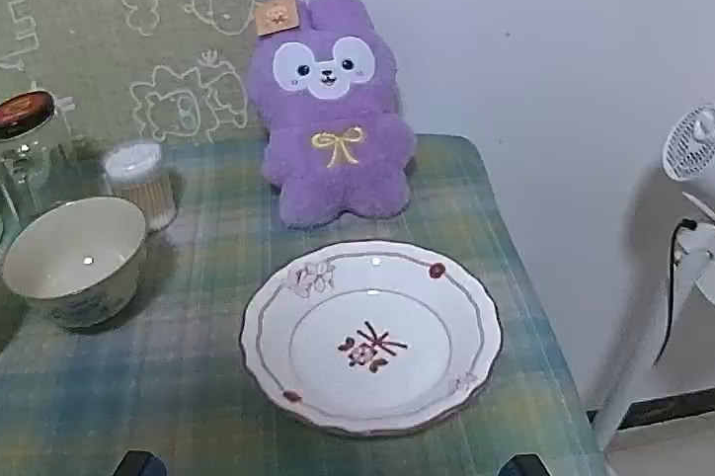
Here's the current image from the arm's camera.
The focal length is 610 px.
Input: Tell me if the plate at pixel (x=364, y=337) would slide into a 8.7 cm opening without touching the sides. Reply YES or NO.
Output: NO
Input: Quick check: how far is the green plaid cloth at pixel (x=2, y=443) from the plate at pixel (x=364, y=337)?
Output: 282 mm
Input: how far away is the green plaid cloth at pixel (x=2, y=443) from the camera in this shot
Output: Maybe 395 mm.
